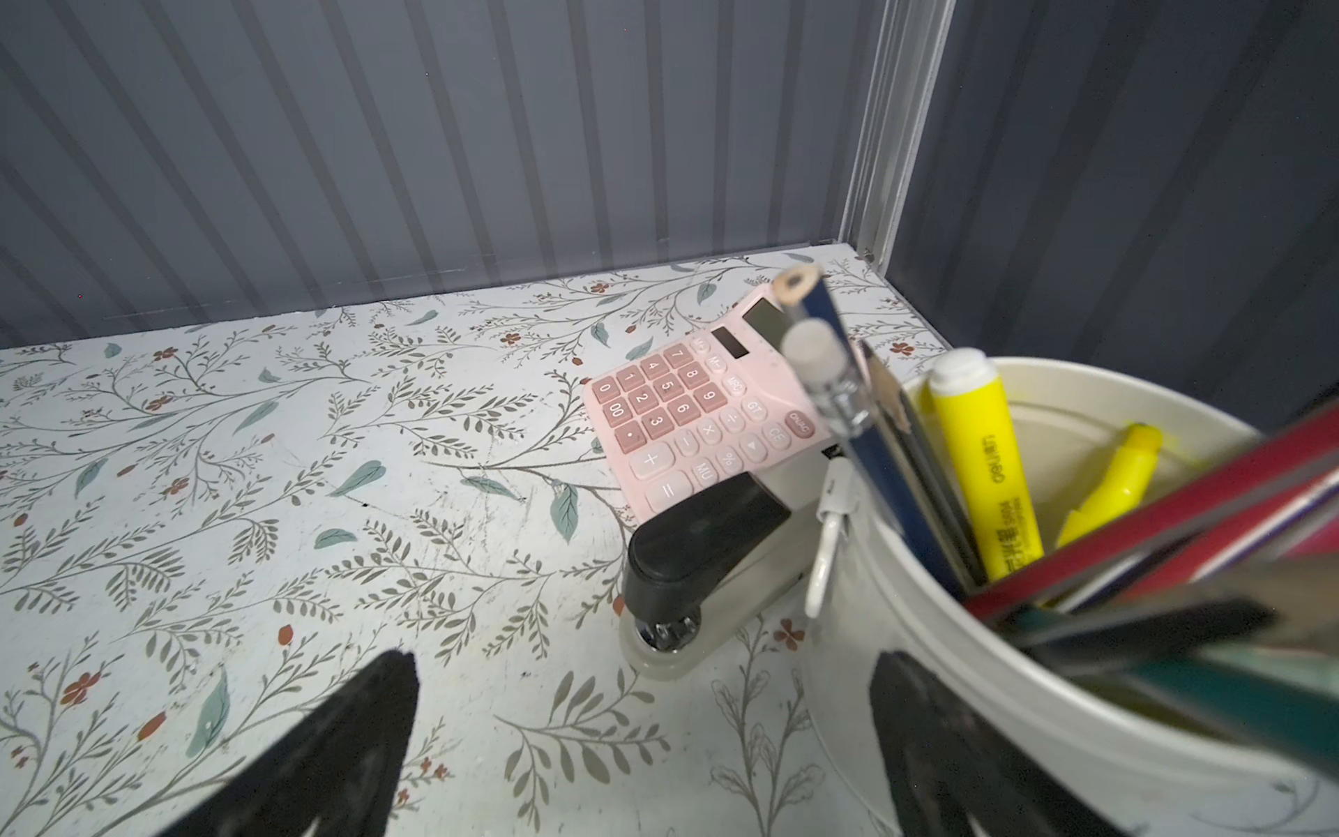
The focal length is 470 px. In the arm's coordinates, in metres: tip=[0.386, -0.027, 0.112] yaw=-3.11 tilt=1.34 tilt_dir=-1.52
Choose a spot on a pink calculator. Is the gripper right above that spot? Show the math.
Pink calculator: at (696, 413)
Spot straight below the gripper: (659, 811)
Gap right in the image: about 0.026 m
Gap up in the image: about 0.161 m
Image right, in the arm's axes = (cos(yaw), sin(yaw)) = (cos(-3.11), sin(-3.11)) = (-1.000, -0.032)
Image up, in the arm's axes = (-sin(yaw), cos(yaw)) = (0.032, -1.000)
Move = gap right * image right + gap up * image up = 0.026 * (-1.000, -0.032) + 0.161 * (0.032, -1.000) = (-0.021, -0.162) m
Target = tip + move = (0.386, -0.027) + (-0.021, -0.162) = (0.365, -0.189) m
Length of the move = sqrt((-0.021)^2 + (-0.162)^2) = 0.163 m
Lined up (within 0.02 m)? 0.163 >= 0.02, so no
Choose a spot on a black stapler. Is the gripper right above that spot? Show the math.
Black stapler: at (696, 558)
Spot straight below the gripper: (659, 811)
Gap right in the image: about 0.017 m
Gap up in the image: about 0.054 m
Image right, in the arm's axes = (cos(yaw), sin(yaw)) = (cos(-3.11), sin(-3.11)) = (-1.000, -0.032)
Image up, in the arm's axes = (-sin(yaw), cos(yaw)) = (0.032, -1.000)
Move = gap right * image right + gap up * image up = 0.017 * (-1.000, -0.032) + 0.054 * (0.032, -1.000) = (-0.015, -0.055) m
Target = tip + move = (0.386, -0.027) + (-0.015, -0.055) = (0.371, -0.082) m
Length of the move = sqrt((-0.015)^2 + (-0.055)^2) = 0.057 m
Lined up (within 0.02 m)? 0.057 >= 0.02, so no
